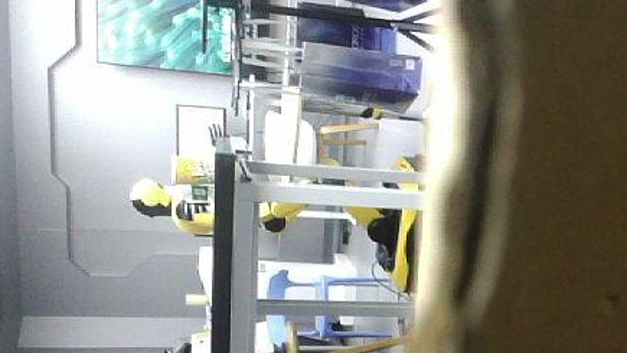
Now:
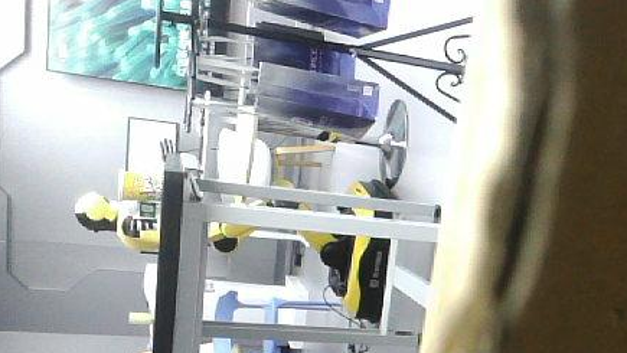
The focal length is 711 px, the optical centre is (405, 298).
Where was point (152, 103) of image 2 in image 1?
[199, 89]
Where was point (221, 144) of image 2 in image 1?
[266, 127]
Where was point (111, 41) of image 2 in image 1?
[157, 30]
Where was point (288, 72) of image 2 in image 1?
[332, 51]
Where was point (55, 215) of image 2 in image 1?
[112, 203]
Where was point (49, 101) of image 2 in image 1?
[101, 92]
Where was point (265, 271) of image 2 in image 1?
[314, 250]
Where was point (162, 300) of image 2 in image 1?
[218, 281]
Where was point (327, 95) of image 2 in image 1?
[371, 72]
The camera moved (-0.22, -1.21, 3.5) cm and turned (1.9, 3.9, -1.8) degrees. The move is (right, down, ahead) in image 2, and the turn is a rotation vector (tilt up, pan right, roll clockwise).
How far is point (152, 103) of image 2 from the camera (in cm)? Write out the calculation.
Same point in image 1: (199, 89)
Lens distortion: small
Corrected for the turn = (199, 89) rotated by (-1.9, -3.9, 1.8) degrees = (154, 103)
Disparity in x = 154 - 152 = 2 px, too small to triangulate
Depth ≈ 502.6 cm
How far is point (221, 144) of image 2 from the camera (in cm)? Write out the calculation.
Same point in image 1: (266, 127)
Lens distortion: small
Corrected for the turn = (266, 127) rotated by (-1.9, -3.9, 1.8) degrees = (221, 144)
Disparity in x = 221 - 221 = 0 px, too small to triangulate
Depth ≈ 348.2 cm
